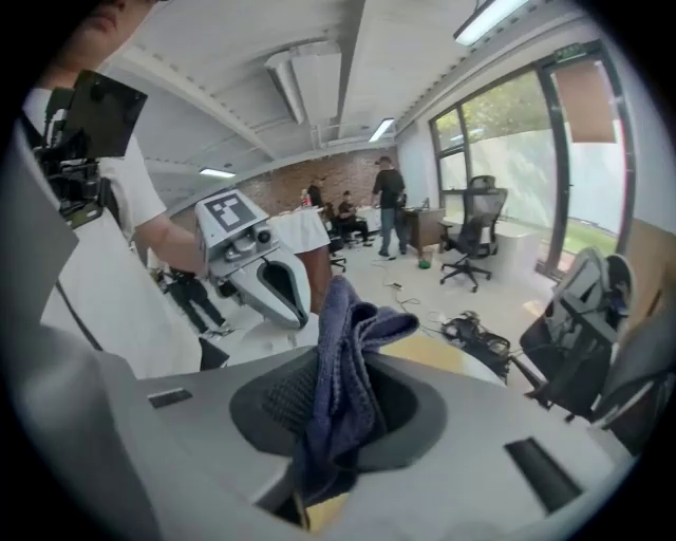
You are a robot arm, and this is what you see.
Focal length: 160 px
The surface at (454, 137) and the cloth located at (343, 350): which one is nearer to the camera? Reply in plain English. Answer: It's the cloth located at (343, 350).
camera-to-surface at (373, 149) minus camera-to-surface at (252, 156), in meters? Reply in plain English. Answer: It's 0.66 m farther away.
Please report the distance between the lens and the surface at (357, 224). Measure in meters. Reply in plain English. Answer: It's roughly 3.56 m from the lens.
